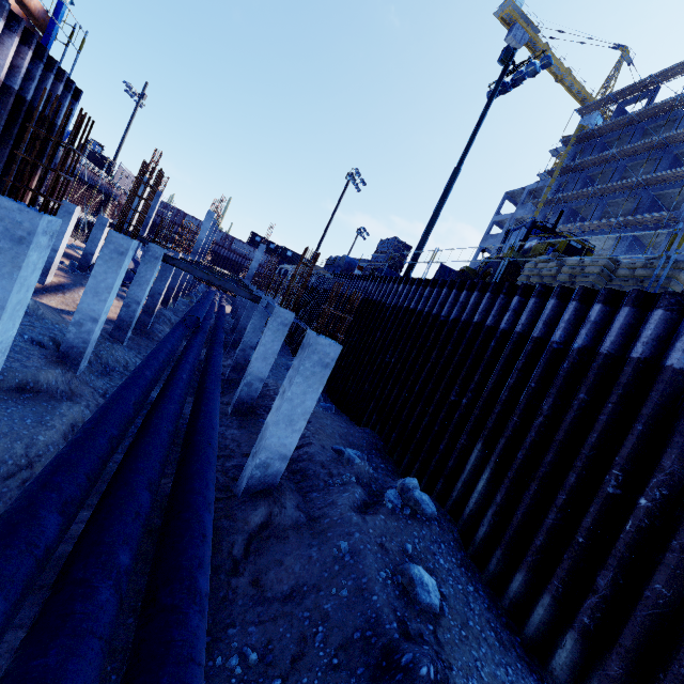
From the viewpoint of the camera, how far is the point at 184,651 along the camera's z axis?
3.05 metres

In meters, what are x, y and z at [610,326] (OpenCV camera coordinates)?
(4.96, -0.29, 6.30)

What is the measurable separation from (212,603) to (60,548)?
2599 millimetres

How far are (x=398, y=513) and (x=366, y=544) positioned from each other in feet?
4.54

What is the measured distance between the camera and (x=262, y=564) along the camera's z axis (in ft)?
18.2

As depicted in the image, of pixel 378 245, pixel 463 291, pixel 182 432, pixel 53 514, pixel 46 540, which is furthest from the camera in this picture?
pixel 378 245

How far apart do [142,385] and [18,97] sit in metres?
7.09

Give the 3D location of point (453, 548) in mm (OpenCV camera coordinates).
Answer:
(2198, 4070, 6730)

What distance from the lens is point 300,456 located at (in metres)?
8.73

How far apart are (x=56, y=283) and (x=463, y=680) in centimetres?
2248

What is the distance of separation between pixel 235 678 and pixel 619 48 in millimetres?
88022

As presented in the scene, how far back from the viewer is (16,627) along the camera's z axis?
434 cm

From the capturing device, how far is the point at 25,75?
303 inches

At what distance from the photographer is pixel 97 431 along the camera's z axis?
5.47 metres

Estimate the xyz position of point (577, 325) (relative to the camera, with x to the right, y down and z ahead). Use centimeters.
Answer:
(478, -34, 694)

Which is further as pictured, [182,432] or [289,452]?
[182,432]

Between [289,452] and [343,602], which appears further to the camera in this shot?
[289,452]

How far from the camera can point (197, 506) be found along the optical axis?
16.0 ft

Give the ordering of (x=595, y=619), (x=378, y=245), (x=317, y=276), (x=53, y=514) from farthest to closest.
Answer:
(x=317, y=276) > (x=378, y=245) > (x=595, y=619) > (x=53, y=514)

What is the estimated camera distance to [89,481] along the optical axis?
4590 millimetres

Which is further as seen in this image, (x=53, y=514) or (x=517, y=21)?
(x=517, y=21)

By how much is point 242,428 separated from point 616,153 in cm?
4377

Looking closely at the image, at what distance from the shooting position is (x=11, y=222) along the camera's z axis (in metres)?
4.77
